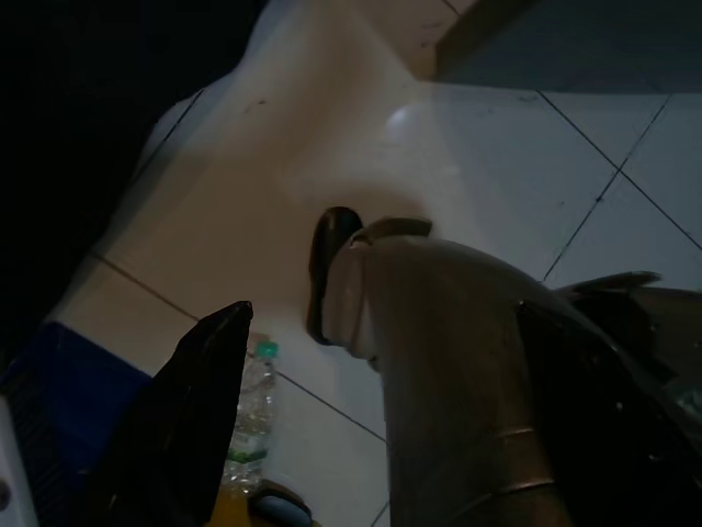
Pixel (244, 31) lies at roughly 52.0 cm from the camera.
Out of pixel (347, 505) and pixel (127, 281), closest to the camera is pixel (127, 281).
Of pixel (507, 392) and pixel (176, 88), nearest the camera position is pixel (507, 392).
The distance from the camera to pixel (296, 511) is 60.2 cm.
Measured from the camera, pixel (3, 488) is 45.4 cm away.
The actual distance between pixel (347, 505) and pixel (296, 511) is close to 8.4 cm.
